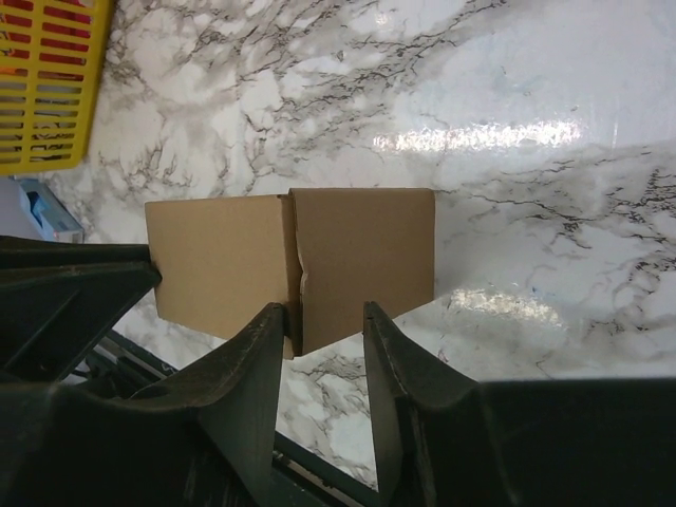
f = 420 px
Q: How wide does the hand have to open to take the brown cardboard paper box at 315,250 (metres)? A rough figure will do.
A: About 0.06 metres across.
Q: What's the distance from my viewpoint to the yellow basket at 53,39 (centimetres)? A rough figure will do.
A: It's 39 centimetres away.
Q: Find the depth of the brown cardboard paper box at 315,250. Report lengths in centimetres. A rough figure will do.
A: It's roughly 15 centimetres from the lens.
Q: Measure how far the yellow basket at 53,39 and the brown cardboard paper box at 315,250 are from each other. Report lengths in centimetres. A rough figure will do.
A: It's about 41 centimetres.
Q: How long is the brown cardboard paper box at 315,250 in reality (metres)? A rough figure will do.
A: I make the brown cardboard paper box at 315,250 about 0.14 metres.
